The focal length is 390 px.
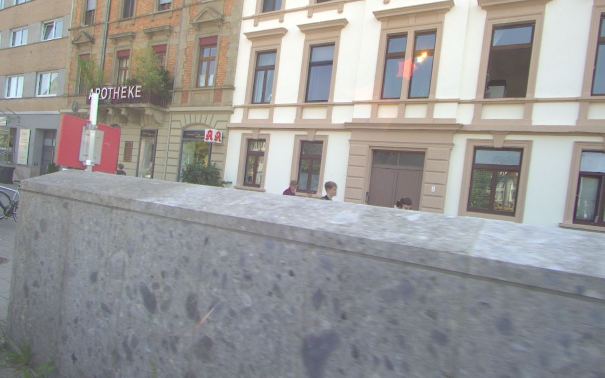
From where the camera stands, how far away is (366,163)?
13.2 m

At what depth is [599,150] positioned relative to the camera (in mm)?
10348

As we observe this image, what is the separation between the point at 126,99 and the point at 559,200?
17.7 metres

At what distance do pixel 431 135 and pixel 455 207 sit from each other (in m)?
2.28

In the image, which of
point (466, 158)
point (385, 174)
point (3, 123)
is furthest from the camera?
point (3, 123)

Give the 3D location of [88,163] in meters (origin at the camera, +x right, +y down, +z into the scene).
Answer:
(-1.89, -0.21, 3.40)

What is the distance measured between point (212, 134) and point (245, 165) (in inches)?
71.4

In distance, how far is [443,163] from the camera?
11976 millimetres

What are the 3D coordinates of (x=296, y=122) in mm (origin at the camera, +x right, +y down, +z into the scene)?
(-234, -2397, 14827)

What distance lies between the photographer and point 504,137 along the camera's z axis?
11.4 meters

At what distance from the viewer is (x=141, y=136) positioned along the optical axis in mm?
19107

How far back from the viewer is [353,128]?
13417 millimetres

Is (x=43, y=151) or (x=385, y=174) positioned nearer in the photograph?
(x=385, y=174)

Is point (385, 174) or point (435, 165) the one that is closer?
point (435, 165)

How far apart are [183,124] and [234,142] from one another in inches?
118

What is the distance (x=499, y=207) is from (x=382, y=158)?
4573 mm

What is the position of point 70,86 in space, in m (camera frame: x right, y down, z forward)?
(-13.47, -5.71, 22.41)

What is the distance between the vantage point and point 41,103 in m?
24.2

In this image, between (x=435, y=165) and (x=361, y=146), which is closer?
(x=435, y=165)

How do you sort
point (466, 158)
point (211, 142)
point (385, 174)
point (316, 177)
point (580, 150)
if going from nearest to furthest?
point (580, 150) → point (466, 158) → point (385, 174) → point (316, 177) → point (211, 142)

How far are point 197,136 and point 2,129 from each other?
1945 centimetres

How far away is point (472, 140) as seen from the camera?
1181 centimetres

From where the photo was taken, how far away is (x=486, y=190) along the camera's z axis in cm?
1175
